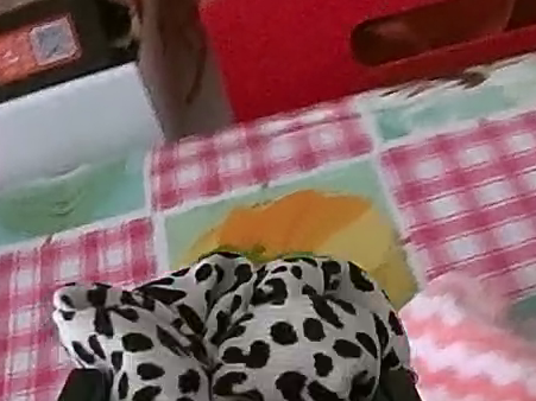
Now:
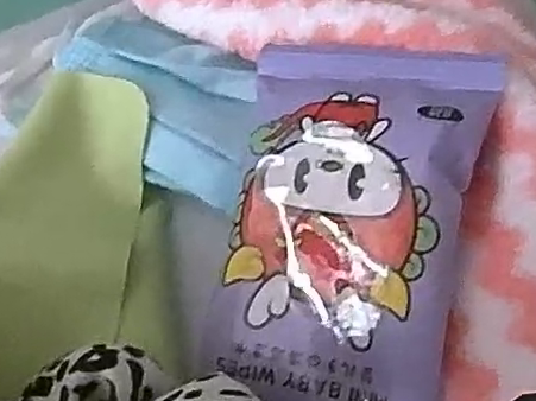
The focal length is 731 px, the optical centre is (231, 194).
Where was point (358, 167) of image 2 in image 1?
out of view
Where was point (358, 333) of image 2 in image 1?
out of view
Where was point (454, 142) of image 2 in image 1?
out of view
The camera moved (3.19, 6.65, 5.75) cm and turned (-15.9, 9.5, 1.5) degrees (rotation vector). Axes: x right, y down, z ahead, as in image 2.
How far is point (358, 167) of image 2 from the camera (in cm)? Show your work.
Same point in image 1: out of view, so can't triangulate
Depth ≈ 15.1 cm
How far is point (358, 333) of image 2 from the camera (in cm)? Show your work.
Same point in image 1: out of view, so can't triangulate
Depth ≈ 14.9 cm
